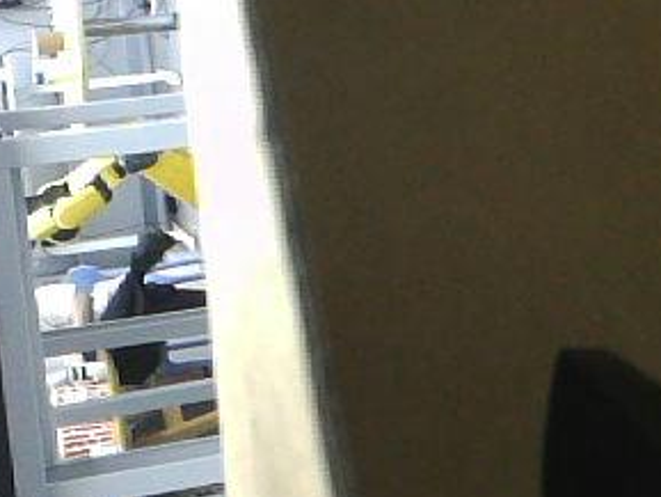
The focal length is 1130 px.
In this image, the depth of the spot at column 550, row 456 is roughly 12.2 centimeters.
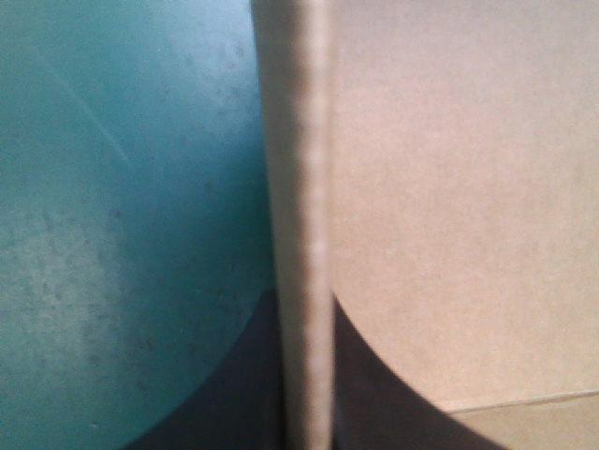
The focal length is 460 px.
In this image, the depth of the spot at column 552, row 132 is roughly 21.3 centimeters.
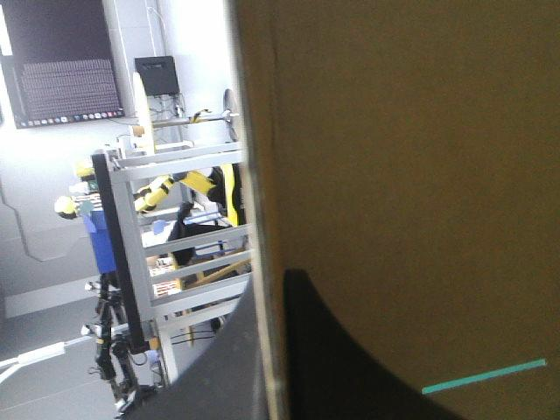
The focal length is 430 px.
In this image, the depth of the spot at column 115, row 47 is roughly 431.6 centimeters.
